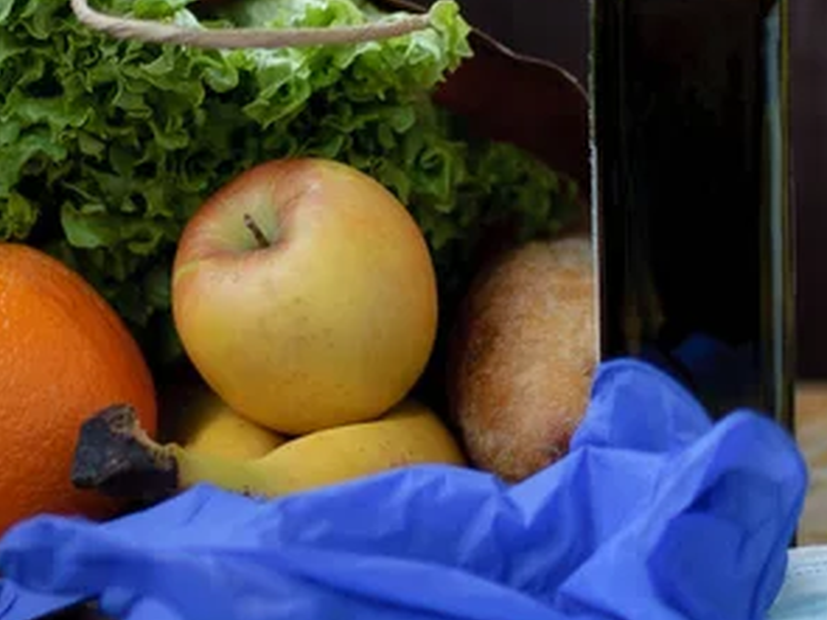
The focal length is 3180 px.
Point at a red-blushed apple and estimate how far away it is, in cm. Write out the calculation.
Pixel: (306, 295)
Edges: (245, 172), (365, 419)
Size in the image = sqrt((365 - 245)^2 + (419 - 172)^2) = 275 px
Actual size: about 7.7 cm
Depth = focal length * actual size / size in the image = 3180 * 7.7 / 275 = 89.0 cm
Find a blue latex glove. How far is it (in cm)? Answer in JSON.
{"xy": [444, 554], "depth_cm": 80.8}
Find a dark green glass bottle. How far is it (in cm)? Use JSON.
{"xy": [691, 79], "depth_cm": 85.4}
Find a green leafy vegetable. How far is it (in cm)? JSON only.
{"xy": [65, 161], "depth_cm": 92.5}
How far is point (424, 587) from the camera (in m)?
0.779
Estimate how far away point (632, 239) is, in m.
0.861
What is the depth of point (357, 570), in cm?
77.7
